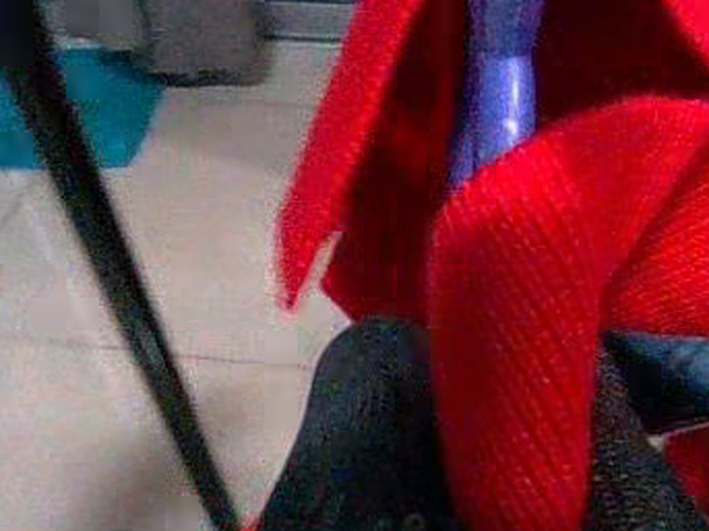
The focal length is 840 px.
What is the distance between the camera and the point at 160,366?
0.49m

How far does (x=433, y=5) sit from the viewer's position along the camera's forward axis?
0.10 meters

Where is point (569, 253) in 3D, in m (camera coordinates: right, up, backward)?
(0.015, 0.001, -0.056)

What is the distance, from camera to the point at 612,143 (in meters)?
0.06

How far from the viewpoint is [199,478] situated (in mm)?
572

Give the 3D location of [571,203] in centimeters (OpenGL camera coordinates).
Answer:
(1.5, 0.4, -5.7)

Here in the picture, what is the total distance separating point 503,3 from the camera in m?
0.07

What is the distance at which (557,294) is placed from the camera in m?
0.06

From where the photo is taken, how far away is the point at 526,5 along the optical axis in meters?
0.07

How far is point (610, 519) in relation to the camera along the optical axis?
0.06 m

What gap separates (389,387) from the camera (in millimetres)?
70

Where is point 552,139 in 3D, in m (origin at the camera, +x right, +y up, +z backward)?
(0.014, 0.009, -0.059)
